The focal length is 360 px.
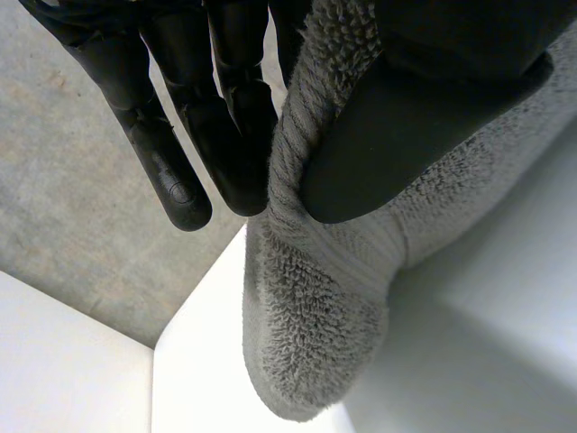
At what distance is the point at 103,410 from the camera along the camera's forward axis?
0.489 meters

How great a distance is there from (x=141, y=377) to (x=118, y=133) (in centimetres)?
43.4

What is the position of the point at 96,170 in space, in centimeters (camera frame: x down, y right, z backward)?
(-8.9, -34.9, -63.6)

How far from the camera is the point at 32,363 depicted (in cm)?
48.2

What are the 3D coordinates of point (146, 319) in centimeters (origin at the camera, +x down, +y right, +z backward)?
(20.5, -29.1, -71.9)

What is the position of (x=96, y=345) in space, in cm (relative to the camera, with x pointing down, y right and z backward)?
(21.6, -33.2, -60.4)

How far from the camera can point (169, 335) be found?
69.2 centimetres

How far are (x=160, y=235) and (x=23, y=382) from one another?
0.313 meters

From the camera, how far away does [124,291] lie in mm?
693

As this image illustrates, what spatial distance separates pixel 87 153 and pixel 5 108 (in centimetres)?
13.4

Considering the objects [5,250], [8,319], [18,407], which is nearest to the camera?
[18,407]

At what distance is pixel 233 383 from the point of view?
410 mm

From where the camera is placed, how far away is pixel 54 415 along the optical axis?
1.436 ft

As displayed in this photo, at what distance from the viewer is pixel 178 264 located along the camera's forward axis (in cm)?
71.8

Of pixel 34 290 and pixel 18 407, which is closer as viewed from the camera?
pixel 18 407

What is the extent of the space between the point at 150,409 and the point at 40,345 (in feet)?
0.624

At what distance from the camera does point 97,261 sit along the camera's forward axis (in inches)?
26.20

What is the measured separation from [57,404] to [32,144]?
41.7 centimetres

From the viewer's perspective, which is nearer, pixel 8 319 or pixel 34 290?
pixel 8 319

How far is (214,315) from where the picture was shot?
1.884 ft

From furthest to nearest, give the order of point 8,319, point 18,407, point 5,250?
point 5,250
point 8,319
point 18,407

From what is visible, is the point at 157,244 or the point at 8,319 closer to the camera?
the point at 8,319

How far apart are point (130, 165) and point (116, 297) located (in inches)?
10.20
